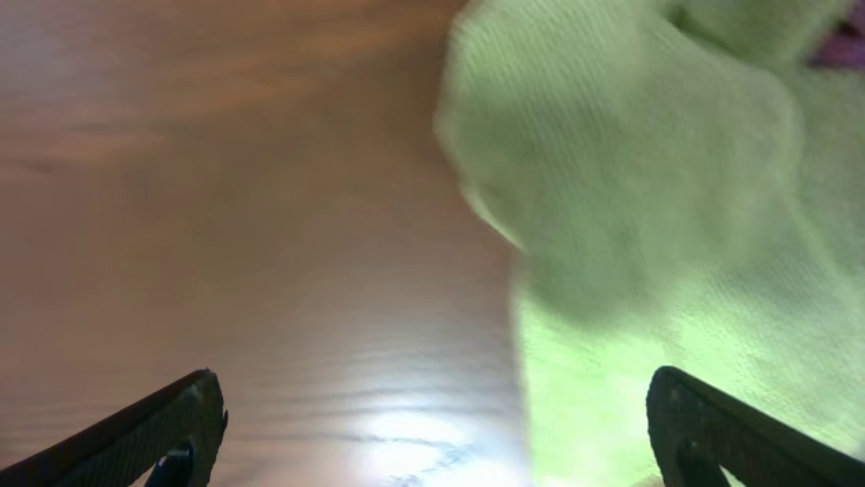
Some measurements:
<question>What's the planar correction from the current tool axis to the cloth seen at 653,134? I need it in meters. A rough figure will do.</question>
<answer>Right by 0.09 m, up by 0.04 m.</answer>
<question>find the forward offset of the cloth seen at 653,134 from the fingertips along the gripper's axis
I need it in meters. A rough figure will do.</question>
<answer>0.11 m.</answer>
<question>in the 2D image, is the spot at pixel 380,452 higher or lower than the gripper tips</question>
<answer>Lower.</answer>
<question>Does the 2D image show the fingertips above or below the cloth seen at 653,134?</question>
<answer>Below.</answer>
